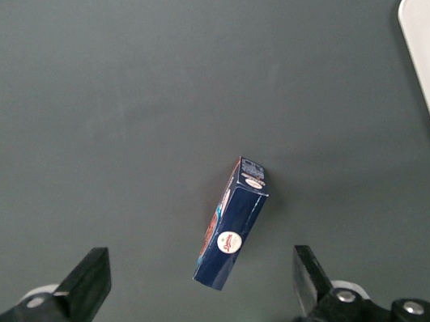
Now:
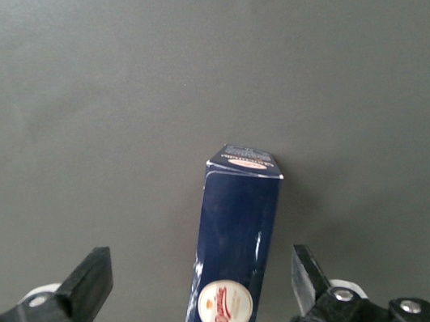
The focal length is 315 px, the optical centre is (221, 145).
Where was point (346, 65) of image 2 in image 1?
[318, 129]
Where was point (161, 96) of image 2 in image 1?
[210, 120]
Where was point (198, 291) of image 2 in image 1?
[219, 233]
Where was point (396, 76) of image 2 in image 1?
[344, 142]
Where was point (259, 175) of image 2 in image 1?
[258, 192]
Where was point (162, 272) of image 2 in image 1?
[186, 216]
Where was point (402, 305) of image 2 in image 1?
on the gripper
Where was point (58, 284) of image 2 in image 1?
[124, 209]
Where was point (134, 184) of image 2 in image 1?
[182, 165]
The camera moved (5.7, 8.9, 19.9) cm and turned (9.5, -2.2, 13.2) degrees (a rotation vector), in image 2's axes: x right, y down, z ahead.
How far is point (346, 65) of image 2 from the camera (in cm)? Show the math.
Match in image 1: (318, 129)
Lens distortion: small
Without the rotation = (318, 129) rotated by (-9.5, 2.2, -13.2) degrees = (331, 158)
Disparity in y = 158 - 65 = 93 px
Pixels from centre = 158 - 145 = 13 px
Depth = (focal length × move down - pixels from centre × move ahead) / disparity = (315 × 8.9 - 13 × 19.9) / 93 = (2803.5 - 258.7) / 93 = 2544.8 / 93 = 27.4 cm
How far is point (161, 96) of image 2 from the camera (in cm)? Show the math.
Match in image 1: (210, 120)
Lens distortion: small
Without the rotation = (210, 120) rotated by (-9.5, 2.2, -13.2) degrees = (223, 174)
Disparity in y = 174 - 96 = 78 px
Pixels from centre = 174 - 145 = 29 px
Depth = (focal length × move down - pixels from centre × move ahead) / disparity = (315 × 8.9 - 29 × 19.9) / 78 = (2803.5 - 577.1) / 78 = 2226.4 / 78 = 28.5 cm
